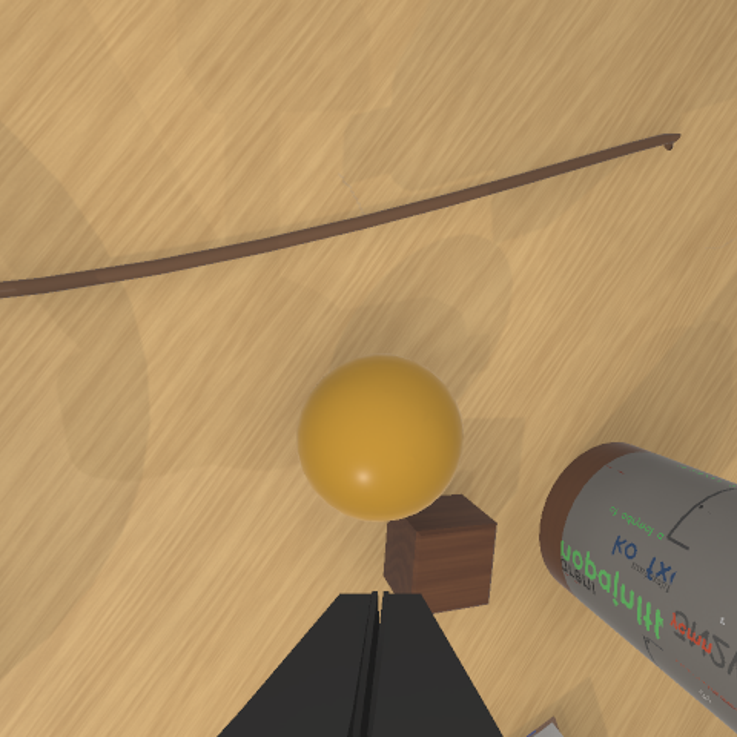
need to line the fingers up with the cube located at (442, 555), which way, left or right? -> Right, I think.
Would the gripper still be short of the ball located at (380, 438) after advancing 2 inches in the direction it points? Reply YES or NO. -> NO
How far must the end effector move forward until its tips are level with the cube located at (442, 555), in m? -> Estimated 0.056 metres.
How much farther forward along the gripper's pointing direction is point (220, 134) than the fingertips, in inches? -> About 3.4 inches along the axis.
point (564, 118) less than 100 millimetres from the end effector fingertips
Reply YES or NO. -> NO
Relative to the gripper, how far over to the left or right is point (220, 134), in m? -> Approximately 0.051 metres left.
